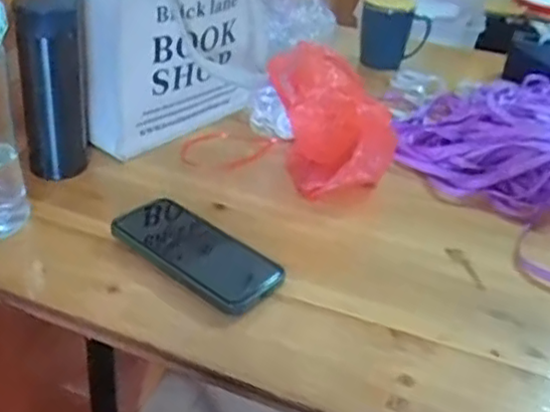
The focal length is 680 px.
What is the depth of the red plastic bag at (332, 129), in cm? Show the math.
Edges: (313, 43), (343, 190)
True size ≈ 16.7 cm
Size in pixels = √((343 - 313)² + (190 - 43)²) = 150 px
Distance from the camera = focal length · true size / size in pixels = 680 · 16.7 / 150 = 75.7 cm
